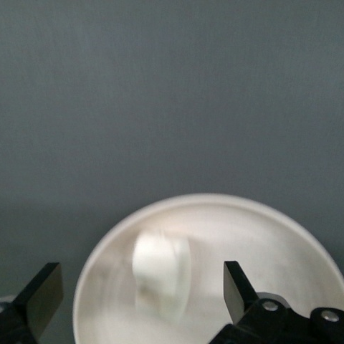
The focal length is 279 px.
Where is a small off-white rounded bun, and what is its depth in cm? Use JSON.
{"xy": [160, 270], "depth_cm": 20.8}
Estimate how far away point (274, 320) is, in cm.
9.6
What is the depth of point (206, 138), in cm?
20.9
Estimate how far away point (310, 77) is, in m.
0.197
